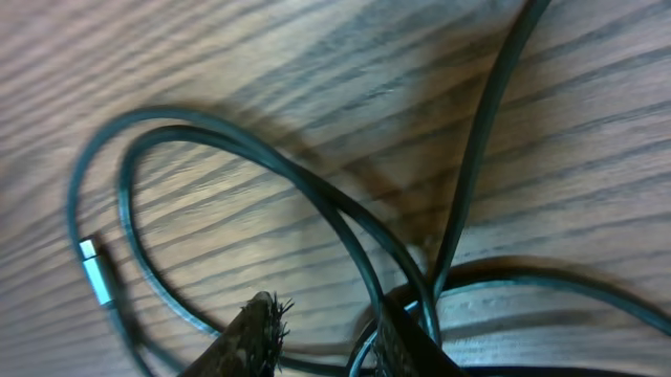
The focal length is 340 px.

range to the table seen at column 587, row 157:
86 millimeters
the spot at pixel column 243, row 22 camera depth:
96 millimeters
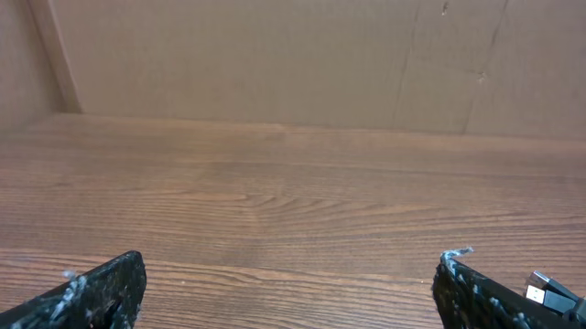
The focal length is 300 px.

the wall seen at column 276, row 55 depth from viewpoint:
560 millimeters
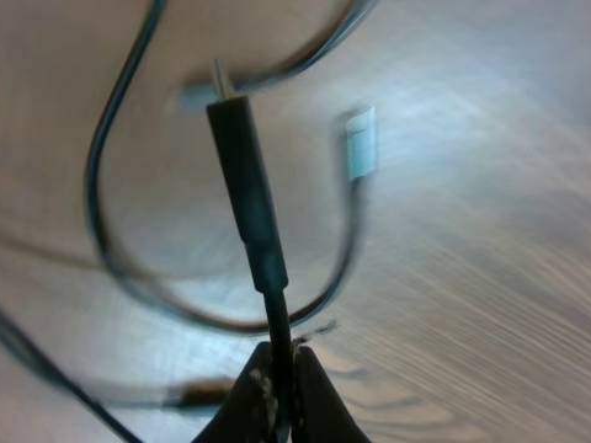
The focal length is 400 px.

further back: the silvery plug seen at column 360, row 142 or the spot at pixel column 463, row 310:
the spot at pixel column 463, row 310
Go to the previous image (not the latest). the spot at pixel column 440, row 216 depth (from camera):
379 millimeters
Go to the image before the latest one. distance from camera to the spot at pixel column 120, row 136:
555 millimeters
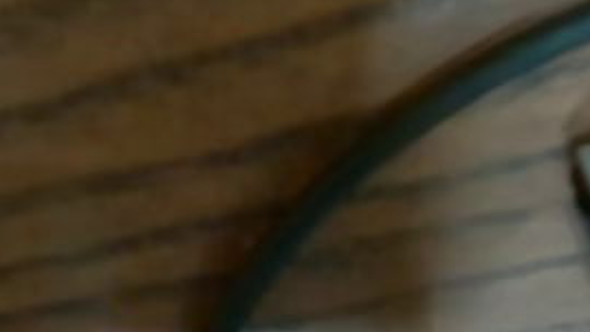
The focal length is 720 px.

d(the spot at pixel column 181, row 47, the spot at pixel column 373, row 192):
26 millimeters
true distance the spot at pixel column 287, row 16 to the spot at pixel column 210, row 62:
9 millimeters
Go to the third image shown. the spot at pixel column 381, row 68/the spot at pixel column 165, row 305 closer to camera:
the spot at pixel column 381, row 68
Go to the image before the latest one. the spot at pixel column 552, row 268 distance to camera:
212 millimeters
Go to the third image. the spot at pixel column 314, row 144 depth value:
190 millimeters
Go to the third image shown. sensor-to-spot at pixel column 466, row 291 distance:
215 millimeters
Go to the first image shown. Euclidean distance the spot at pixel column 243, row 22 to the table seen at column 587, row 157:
99 millimeters
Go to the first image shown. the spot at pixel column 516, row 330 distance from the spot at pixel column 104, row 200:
158 millimeters
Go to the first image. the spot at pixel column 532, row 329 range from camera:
107 millimeters
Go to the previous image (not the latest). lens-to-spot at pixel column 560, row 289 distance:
216 millimeters
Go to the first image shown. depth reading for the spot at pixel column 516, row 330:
108 millimeters
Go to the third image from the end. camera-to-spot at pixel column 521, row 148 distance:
551 millimeters
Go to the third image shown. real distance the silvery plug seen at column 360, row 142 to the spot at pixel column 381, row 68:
34 millimeters
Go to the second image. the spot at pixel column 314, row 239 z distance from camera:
338 millimeters
